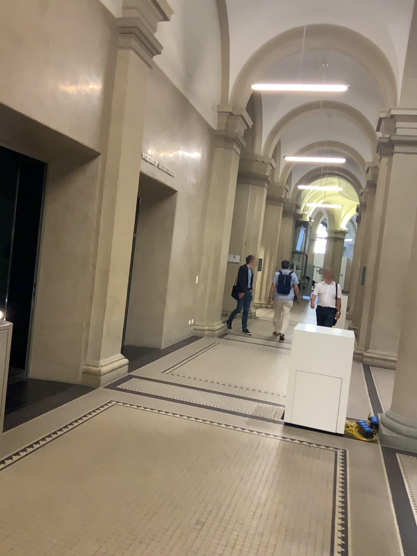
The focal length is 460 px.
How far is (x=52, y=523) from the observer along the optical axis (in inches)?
103

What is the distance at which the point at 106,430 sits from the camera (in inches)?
159

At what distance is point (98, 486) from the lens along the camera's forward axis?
307cm

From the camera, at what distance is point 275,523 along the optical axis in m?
2.88

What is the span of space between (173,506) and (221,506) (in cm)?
32

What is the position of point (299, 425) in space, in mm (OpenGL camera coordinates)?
(925, -1546, -4641)

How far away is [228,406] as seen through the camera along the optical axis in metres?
4.95

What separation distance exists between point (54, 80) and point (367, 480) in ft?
14.6

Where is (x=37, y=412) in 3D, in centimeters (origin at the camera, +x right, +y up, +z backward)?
(-156, -129, -422)

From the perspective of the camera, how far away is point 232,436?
424cm

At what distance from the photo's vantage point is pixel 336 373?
4633mm

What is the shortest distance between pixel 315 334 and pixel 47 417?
8.81 feet

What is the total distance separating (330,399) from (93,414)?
7.67ft

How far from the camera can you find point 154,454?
3.68m

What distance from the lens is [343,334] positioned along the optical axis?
4.68m

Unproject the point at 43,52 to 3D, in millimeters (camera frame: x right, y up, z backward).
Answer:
(-1483, 1984, -4168)

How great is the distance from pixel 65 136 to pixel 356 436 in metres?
4.16
